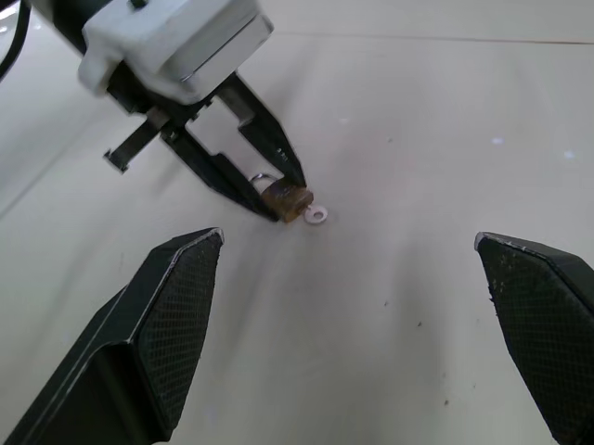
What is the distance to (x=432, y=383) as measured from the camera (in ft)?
0.448

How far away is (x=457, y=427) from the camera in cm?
12.4

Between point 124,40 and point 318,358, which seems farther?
point 318,358

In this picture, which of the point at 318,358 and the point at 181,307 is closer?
the point at 181,307

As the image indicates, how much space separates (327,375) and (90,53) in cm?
15.2

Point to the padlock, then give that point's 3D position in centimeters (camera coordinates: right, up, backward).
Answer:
[284,197], at (-0.5, 1.3, -20.3)

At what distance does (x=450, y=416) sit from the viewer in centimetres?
12.7

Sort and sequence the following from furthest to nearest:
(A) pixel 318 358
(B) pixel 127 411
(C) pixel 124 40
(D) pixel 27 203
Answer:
(D) pixel 27 203
(A) pixel 318 358
(C) pixel 124 40
(B) pixel 127 411

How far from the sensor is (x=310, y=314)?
0.167 meters

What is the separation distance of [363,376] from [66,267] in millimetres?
182

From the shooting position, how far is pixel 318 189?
0.207 meters

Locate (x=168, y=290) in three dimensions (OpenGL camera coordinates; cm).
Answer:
(-2.3, -1.3, -6.9)

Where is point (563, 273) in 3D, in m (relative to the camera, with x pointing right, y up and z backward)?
(0.052, -0.010, -0.070)

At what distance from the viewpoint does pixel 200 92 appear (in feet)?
0.388

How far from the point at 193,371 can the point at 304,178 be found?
15.1cm

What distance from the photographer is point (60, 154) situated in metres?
0.287

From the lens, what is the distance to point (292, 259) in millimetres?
188

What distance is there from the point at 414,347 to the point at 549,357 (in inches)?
3.17
